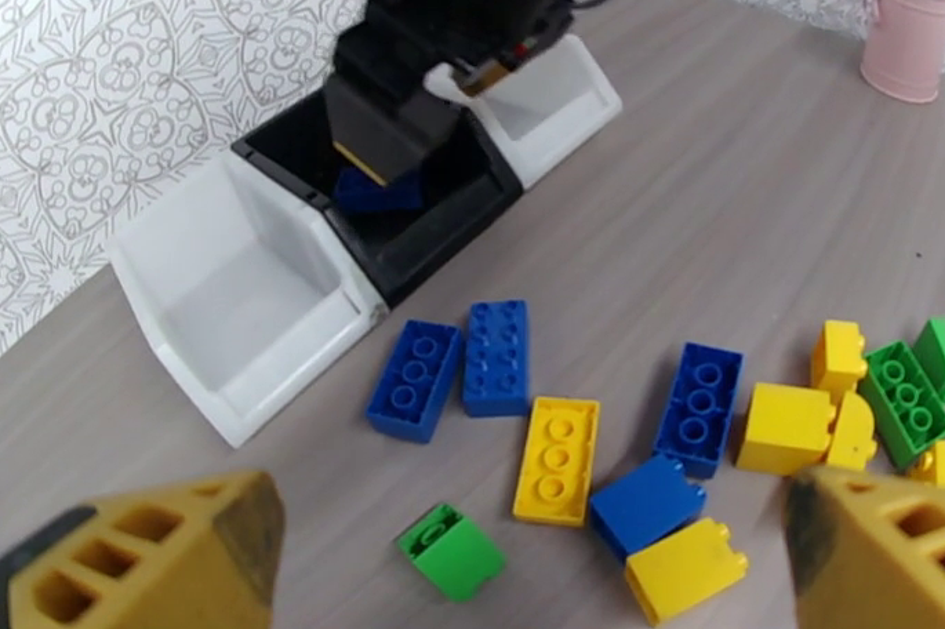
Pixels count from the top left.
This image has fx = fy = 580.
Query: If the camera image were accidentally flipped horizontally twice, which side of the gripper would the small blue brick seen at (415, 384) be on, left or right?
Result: Left.
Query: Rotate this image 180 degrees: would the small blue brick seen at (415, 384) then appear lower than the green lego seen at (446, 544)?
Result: Yes.
